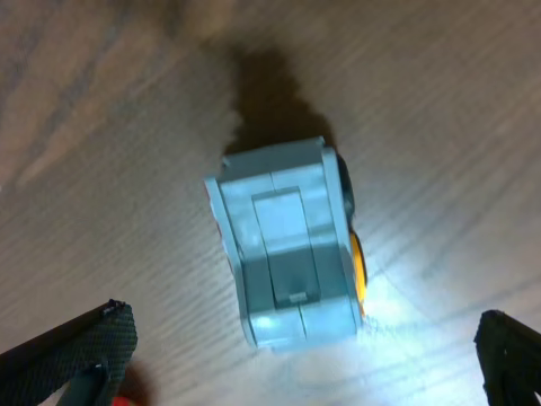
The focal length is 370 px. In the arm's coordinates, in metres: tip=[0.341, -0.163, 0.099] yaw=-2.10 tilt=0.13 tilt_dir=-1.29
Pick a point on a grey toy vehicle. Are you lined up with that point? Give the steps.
Grey toy vehicle: pixel (281, 192)
Going straight down, the gripper lands at: (291, 256)
Error right in the picture: about -0.003 m
Error up in the picture: about 0.024 m
Picture right, in the arm's axes = (cos(yaw), sin(yaw)) = (cos(-2.10), sin(-2.10)) = (-0.505, -0.863)
Picture up, in the arm's axes = (-sin(yaw), cos(yaw)) = (0.863, -0.505)
Move = error right * picture right + error up * picture up = -0.003 * (-0.505, -0.863) + 0.024 * (0.863, -0.505) = (0.022, -0.010) m
Goal = tip + move = (0.341, -0.163) + (0.022, -0.010) = (0.363, -0.173) m
Length of the move = sqrt(0.022^2 + (-0.010)^2) = 0.024 m
Lined up (within 0.02 m)? 0.024 >= 0.02, so no
